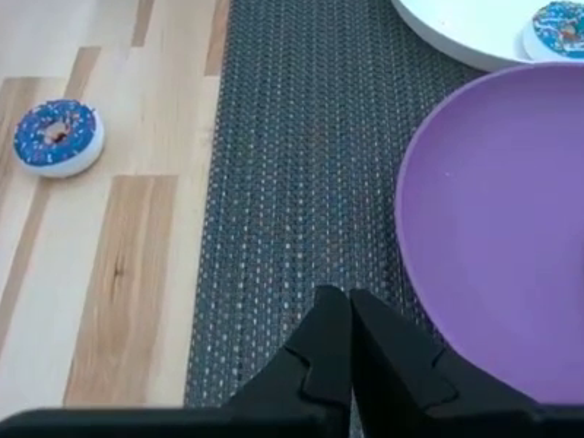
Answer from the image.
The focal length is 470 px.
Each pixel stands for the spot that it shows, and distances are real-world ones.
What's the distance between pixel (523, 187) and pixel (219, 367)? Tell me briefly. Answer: Best guess: 18.2 cm.
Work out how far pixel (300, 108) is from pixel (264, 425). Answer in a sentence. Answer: It comes to 26.6 cm.
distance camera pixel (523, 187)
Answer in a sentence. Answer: That's 25.0 cm.
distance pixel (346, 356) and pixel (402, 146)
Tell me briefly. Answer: Approximately 21.6 cm.
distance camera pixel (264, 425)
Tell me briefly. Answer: Depth: 3.5 cm.
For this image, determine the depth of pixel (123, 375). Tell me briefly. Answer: Roughly 22.3 cm.
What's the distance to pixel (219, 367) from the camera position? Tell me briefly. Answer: Somewhere near 22.2 cm.
